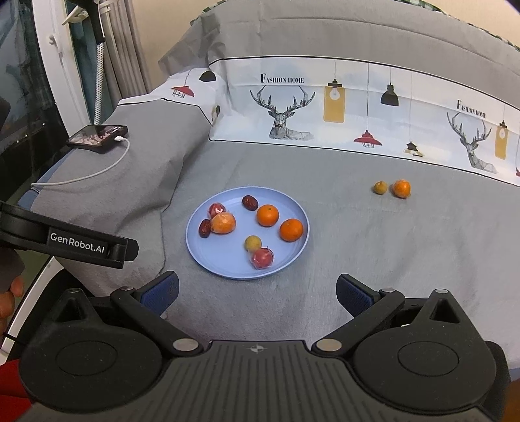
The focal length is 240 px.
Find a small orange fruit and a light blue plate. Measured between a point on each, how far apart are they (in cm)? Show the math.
Small orange fruit: at (223, 223), depth ≈ 38.8 cm
Light blue plate: at (221, 254), depth ≈ 37.4 cm
Offset in the image plane ≈ 4.8 cm
Depth offset = 38.8 − 37.4 = 1.4 cm
Total distance = √(offset in the image plane² + depth offset²) = √(4.8² + 1.4²) = 5.0 cm
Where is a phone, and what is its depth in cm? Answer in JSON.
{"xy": [96, 138], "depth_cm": 36.9}
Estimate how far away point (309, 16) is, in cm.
50.1
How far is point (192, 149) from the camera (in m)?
0.518
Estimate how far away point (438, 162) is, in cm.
51.1
